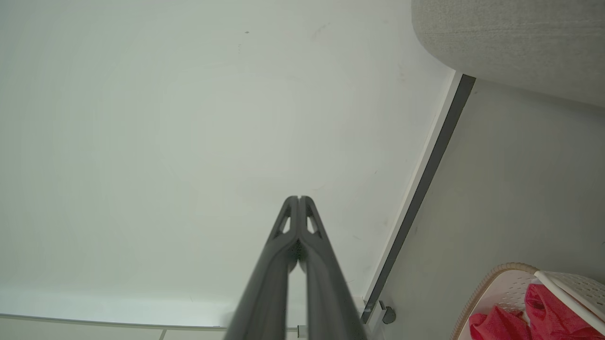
Give me the range from the camera to the surface at (98, 123).
A. 112.8 cm
B. 60.0 cm
Answer: B
Depth-wise, how much farther is the surface at (330, 90) than the basket seen at (501, 283)?
A. 21.8 cm
B. 88.5 cm
C. 10.8 cm
D. 43.9 cm
Answer: A
So how far away from us is the surface at (479, 260) in this picture?
A. 34.1 cm
B. 20.8 cm
C. 55.8 cm
Answer: C
